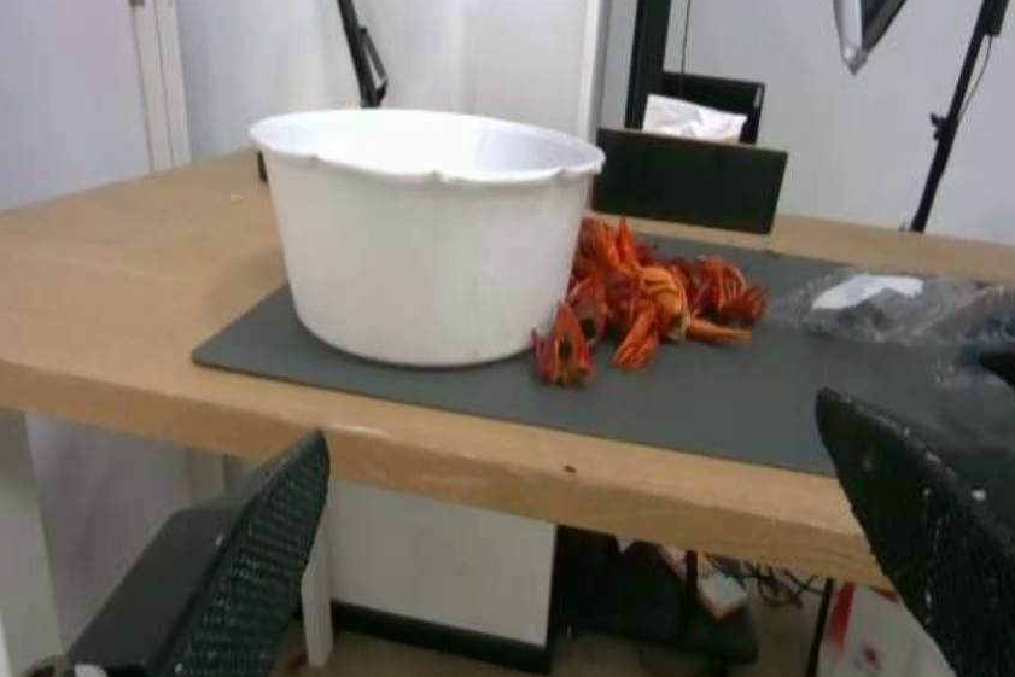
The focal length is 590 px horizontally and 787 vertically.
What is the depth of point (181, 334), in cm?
36.0
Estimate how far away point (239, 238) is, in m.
0.526
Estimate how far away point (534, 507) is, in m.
0.289
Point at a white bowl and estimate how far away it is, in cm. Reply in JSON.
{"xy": [430, 226], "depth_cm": 30.4}
